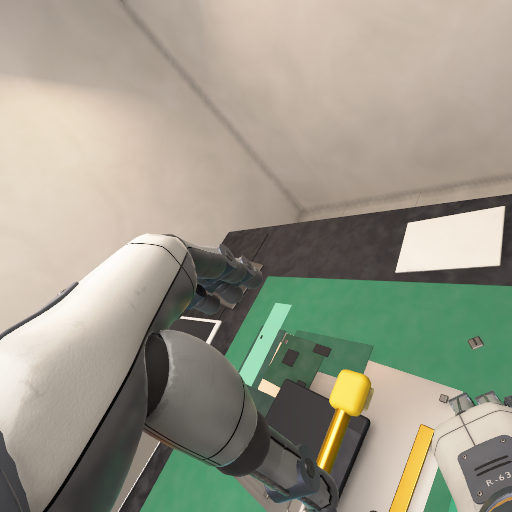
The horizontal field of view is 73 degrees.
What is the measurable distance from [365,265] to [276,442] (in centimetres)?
96.4

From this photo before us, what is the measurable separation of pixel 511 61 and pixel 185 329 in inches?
66.73

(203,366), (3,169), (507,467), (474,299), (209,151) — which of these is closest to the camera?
(203,366)

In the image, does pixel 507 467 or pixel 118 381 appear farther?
pixel 507 467

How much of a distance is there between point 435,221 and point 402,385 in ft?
1.531

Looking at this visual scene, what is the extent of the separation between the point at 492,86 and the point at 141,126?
1.797 m

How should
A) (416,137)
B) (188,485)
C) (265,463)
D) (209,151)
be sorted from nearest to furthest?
(265,463) → (188,485) → (416,137) → (209,151)

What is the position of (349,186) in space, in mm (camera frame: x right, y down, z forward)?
(645, -479, 2394)

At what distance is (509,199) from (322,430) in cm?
71.2

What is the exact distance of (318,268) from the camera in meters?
1.168

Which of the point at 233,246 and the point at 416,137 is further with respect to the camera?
the point at 416,137

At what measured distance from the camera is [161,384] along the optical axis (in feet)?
0.300

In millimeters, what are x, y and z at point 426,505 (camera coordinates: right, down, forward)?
(287, 419, 584)

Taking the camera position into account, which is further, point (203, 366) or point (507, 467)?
point (507, 467)

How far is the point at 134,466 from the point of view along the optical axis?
3.752ft

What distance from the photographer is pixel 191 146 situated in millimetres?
2287

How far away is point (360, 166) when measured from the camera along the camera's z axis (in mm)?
2195

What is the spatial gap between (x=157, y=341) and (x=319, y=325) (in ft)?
3.076

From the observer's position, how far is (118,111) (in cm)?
200.1

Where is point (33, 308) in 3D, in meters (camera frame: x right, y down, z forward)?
(-1.107, 0.261, 1.727)

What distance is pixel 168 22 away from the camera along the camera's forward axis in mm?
1987

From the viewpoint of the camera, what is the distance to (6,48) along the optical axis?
168.0cm

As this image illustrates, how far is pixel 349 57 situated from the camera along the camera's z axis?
165.7 centimetres
